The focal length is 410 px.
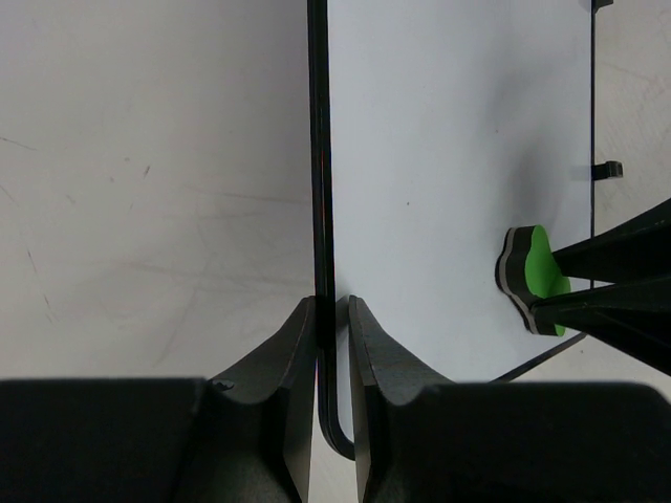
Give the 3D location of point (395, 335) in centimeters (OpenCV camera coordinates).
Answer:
(2.4, 3.3, 17.3)

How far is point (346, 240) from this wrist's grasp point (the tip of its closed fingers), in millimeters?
25

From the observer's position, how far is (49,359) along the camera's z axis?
0.329 m

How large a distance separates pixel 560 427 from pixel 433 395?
0.034 feet

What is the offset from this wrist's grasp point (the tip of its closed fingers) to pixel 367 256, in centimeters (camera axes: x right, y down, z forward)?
(1.3, -1.8, 1.3)

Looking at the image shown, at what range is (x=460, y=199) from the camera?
210mm

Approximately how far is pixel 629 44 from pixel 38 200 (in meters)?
0.526

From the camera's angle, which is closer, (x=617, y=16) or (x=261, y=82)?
(x=261, y=82)

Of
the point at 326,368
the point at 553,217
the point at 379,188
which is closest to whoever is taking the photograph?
the point at 326,368

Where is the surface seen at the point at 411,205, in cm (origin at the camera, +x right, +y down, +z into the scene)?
(3.3, -2.3, 18.3)

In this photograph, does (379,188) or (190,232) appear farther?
(190,232)

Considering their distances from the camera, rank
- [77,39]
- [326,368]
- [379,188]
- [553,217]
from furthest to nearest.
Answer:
1. [77,39]
2. [553,217]
3. [379,188]
4. [326,368]

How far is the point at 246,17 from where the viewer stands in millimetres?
336

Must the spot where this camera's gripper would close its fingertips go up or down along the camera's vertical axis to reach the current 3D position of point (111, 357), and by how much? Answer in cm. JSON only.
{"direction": "down", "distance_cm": 6.4}

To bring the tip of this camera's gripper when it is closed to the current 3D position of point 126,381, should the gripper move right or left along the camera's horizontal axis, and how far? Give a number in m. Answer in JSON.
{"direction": "left", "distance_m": 0.016}

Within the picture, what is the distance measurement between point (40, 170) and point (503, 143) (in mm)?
345

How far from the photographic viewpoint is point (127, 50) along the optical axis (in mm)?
328

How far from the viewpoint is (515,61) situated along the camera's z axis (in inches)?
9.92

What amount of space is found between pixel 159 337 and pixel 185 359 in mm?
27

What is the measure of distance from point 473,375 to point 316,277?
0.371 ft

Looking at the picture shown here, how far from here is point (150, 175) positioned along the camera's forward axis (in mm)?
332

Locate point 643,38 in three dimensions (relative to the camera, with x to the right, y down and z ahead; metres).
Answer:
(0.277, -0.199, 0.369)

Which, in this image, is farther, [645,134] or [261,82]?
[645,134]

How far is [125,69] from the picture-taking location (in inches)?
12.91

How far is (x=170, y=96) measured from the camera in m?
0.332

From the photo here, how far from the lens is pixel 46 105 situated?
32.3 cm

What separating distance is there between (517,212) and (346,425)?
175 mm
